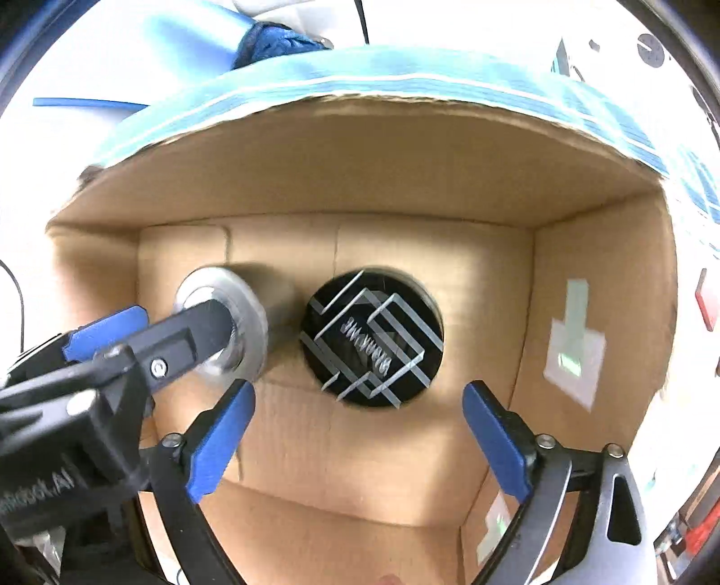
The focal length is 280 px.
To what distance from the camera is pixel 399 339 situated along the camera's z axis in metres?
0.14

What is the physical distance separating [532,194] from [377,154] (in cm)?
6.3

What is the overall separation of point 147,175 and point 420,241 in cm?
14.8

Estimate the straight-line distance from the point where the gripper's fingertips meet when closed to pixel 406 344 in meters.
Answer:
0.03

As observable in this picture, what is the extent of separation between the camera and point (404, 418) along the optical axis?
0.17m

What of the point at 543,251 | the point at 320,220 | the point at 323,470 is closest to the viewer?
the point at 543,251

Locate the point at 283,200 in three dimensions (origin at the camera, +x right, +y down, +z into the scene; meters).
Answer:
(-0.040, -0.057, 0.141)

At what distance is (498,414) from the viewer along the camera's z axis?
8.3 cm

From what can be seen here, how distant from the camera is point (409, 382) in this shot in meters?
0.14

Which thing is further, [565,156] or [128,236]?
[128,236]

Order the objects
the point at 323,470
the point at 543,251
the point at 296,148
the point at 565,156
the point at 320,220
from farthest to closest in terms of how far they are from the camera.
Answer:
the point at 323,470 > the point at 320,220 > the point at 543,251 > the point at 296,148 > the point at 565,156

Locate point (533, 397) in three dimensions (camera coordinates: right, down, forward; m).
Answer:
(0.097, 0.051, 0.124)

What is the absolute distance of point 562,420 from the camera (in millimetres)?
92

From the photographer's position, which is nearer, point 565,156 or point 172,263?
point 565,156

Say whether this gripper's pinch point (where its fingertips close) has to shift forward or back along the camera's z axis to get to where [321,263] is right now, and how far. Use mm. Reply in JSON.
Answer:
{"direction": "forward", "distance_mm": 40}

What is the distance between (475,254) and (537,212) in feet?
0.16

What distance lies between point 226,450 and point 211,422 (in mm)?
12

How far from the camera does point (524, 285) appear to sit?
0.14 m

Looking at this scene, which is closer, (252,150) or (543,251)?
(252,150)

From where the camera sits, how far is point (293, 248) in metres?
0.17

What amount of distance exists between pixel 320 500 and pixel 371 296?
0.19 m

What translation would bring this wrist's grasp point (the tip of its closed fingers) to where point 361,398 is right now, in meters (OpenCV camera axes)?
(0.001, 0.014, 0.016)

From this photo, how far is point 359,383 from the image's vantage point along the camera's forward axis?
144 millimetres

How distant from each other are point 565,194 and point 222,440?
0.498ft

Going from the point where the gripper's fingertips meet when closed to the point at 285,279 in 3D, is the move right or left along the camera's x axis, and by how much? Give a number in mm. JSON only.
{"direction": "left", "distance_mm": 47}

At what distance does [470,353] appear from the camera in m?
0.16

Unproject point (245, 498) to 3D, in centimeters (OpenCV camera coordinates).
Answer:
(-10.1, 17.6, 19.3)
